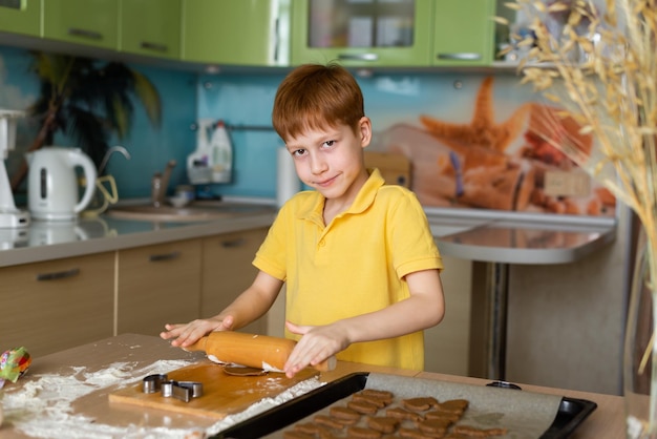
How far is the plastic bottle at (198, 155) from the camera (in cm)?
370.1
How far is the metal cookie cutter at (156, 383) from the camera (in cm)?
112.1
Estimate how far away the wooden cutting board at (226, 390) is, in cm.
114.3
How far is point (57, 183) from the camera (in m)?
2.793
